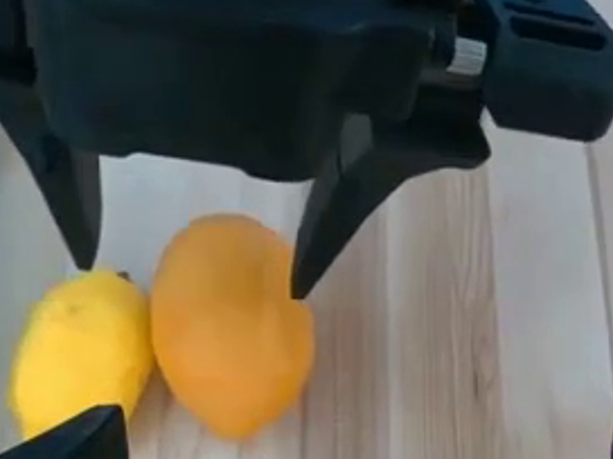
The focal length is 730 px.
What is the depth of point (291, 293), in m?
0.226
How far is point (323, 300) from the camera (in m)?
0.294
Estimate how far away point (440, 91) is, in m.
0.163
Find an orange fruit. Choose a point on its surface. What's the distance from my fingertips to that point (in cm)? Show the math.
Where the fingertips would meet: at (372, 443), depth ≈ 11.0 cm
Orange fruit: at (235, 345), depth ≈ 23.5 cm
Forward = object depth - fingertip depth = 23.5 - 11.0 = 12.5 cm
Right of the fingertips ≈ -3.2 cm
Down from the fingertips ≈ -1.0 cm
Total distance = √(forward² + right² + down²) = √(12.5² + (-3.2)² + (-1.0)²) = 12.9 cm
